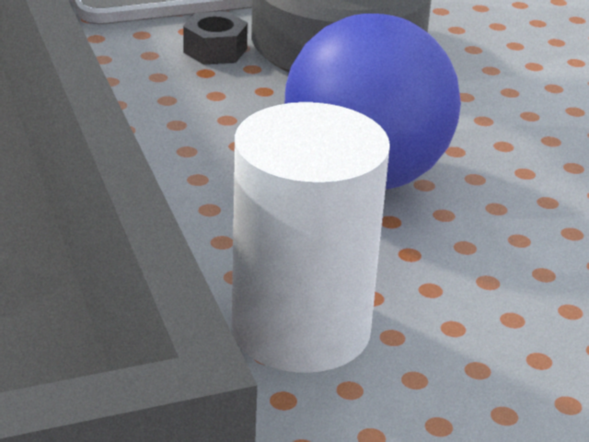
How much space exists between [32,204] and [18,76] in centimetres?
6.0

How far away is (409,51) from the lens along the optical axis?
1.453 feet

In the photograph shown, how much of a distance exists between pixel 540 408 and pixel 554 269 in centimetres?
7.4

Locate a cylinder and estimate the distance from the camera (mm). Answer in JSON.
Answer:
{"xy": [306, 234], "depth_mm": 362}

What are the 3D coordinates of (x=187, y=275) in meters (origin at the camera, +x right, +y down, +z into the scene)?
(-0.026, 0.013, 0.306)

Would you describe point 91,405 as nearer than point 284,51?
Yes

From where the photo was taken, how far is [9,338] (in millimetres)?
395

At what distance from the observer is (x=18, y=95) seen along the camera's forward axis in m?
0.498

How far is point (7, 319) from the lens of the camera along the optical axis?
40.2cm

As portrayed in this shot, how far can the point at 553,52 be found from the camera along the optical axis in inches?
23.05

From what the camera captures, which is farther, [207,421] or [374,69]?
[374,69]

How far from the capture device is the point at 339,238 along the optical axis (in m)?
0.365

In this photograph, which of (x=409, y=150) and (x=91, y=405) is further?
(x=409, y=150)

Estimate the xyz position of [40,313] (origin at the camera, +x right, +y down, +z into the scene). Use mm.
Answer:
(-82, 30, 406)

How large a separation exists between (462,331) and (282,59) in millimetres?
185

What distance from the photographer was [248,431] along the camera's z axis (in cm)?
28.1

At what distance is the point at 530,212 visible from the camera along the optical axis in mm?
473

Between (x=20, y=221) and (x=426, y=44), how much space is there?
0.519 ft
